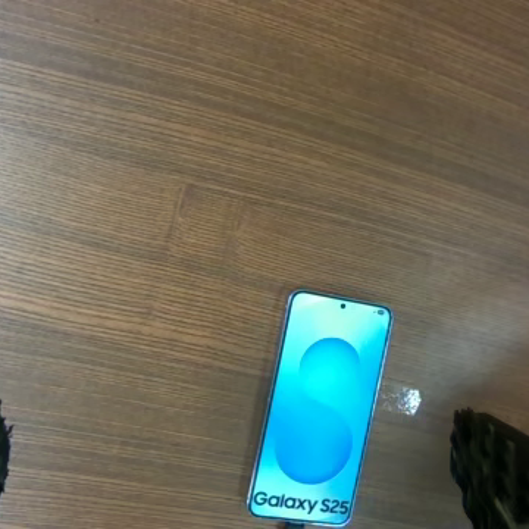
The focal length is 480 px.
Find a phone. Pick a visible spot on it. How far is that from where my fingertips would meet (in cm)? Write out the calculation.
Where the fingertips would meet: at (234, 434), depth ~ 9.5 cm
Phone: at (337, 328), depth ~ 30.1 cm
Forward = object depth - fingertip depth = 30.1 - 9.5 = 20.6 cm
Right of the fingertips ~ 6.3 cm
Down from the fingertips ~ 0.6 cm
Total distance = sqrt(forward**2 + right**2 + down**2) = sqrt(20.6**2 + 6.3**2 + 0.6**2) = 21.6 cm
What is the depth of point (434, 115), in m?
0.318
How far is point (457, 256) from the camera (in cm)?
32.6
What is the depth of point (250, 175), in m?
0.296
